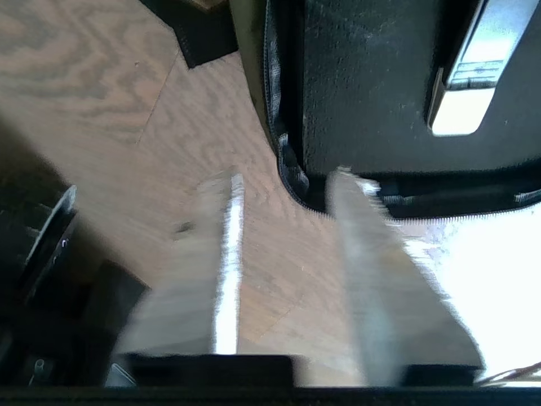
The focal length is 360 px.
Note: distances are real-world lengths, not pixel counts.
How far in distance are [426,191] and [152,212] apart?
0.32 m

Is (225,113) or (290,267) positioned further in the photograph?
(290,267)

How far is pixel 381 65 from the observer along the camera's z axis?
180mm

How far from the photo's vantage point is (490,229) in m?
0.47

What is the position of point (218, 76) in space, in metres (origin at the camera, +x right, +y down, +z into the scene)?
(-0.049, -0.116, 0.333)

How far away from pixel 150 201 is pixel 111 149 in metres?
0.08

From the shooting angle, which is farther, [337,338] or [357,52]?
[337,338]

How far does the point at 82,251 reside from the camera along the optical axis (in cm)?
46.7

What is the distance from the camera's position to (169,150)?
37.9cm

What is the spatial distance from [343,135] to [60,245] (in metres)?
0.30

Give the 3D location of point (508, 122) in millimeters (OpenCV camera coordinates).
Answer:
(127, -43, 199)

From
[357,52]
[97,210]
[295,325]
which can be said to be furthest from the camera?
[295,325]

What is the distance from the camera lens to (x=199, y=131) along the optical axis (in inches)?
14.45

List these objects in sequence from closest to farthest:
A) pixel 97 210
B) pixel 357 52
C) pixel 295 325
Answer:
pixel 357 52, pixel 97 210, pixel 295 325

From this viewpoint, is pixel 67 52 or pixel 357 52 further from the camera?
pixel 67 52

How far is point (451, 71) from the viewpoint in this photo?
0.559 ft

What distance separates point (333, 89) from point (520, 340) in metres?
0.67

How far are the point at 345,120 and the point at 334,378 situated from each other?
0.65 meters

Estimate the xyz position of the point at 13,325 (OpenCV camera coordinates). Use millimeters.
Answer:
(-189, 90, 254)

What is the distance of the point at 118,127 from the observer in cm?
36.0

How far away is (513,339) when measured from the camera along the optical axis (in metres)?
0.63

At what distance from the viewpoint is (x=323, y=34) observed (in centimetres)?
17.2

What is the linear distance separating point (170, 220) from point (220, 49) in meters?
0.28
